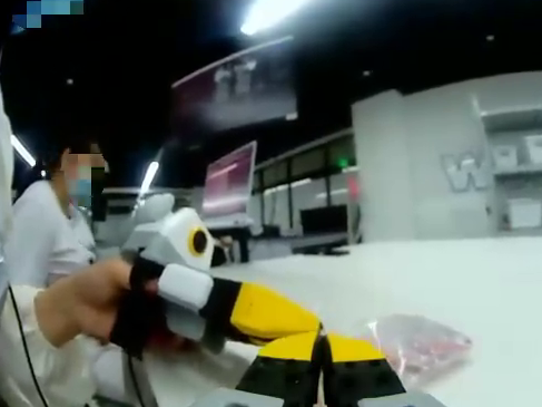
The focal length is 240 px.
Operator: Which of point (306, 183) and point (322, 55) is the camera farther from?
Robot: Point (306, 183)
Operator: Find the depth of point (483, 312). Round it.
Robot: 16 centimeters
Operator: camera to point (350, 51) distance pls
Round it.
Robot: 252 centimeters
